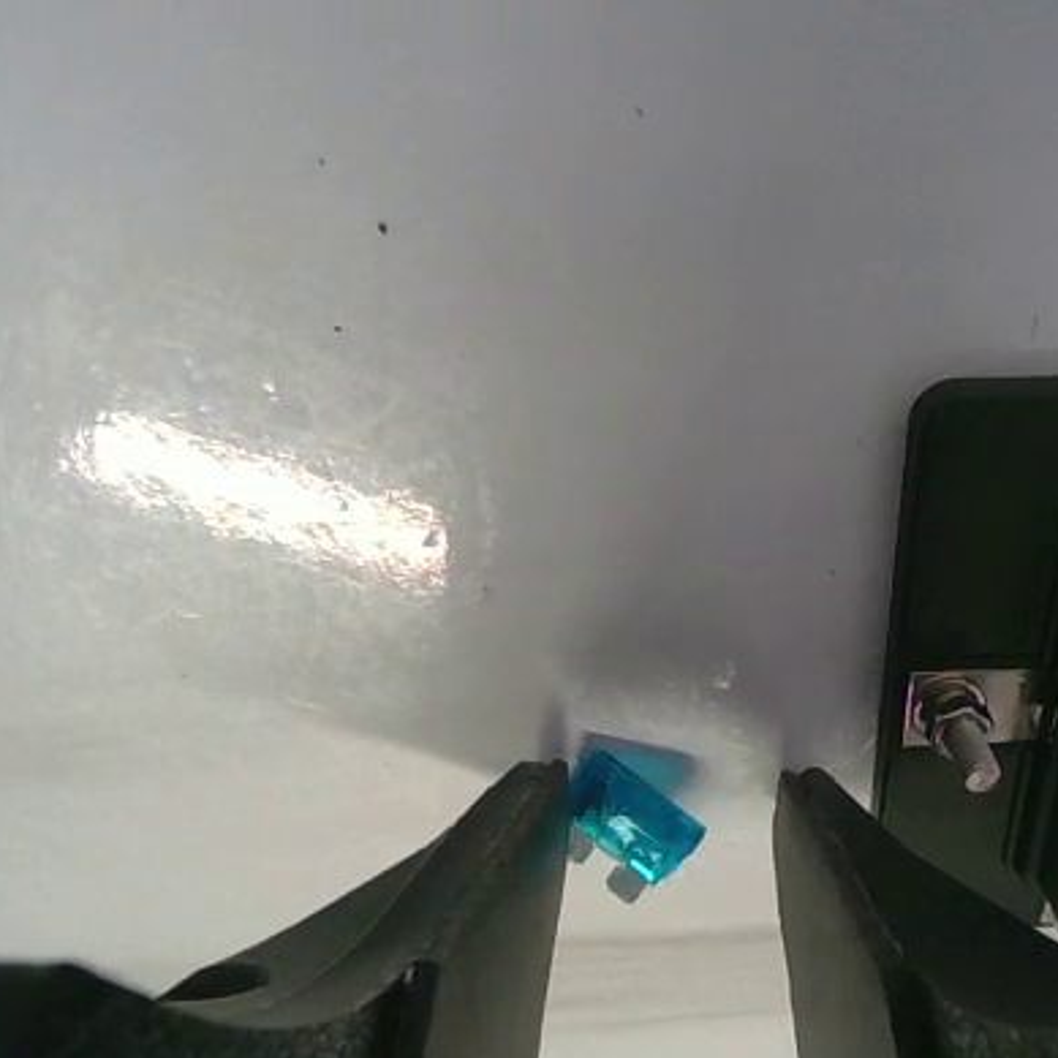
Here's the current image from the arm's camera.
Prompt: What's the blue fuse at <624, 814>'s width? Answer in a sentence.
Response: For the blue fuse at <624, 814>, the width is 0.5 inches.

